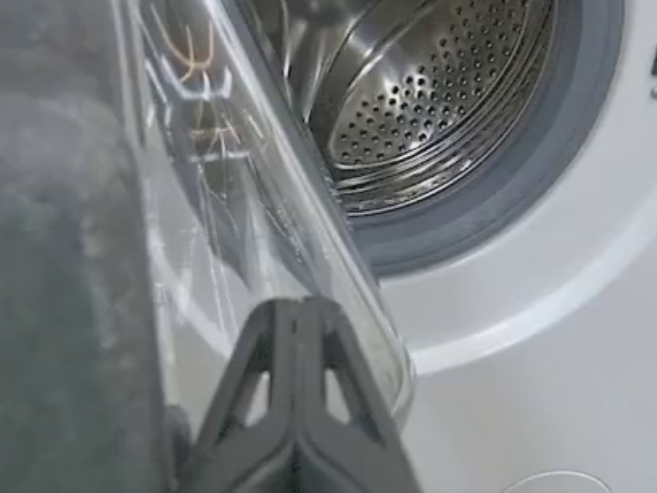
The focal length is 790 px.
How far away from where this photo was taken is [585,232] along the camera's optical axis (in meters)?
0.57

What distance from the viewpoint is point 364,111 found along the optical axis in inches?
35.60

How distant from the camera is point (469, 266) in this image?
0.58m

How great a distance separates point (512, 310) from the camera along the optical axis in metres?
0.59

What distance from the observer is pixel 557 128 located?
53.7cm

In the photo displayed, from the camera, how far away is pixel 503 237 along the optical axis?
571mm

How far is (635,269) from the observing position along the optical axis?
56.5 centimetres

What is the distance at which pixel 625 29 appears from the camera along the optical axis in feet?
1.68

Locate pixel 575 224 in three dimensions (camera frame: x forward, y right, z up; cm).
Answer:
(56.7, 17.6, 1.5)

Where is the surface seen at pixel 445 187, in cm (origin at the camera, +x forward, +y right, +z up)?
(57.9, 8.4, 4.2)

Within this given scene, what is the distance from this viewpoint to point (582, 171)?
0.55 metres
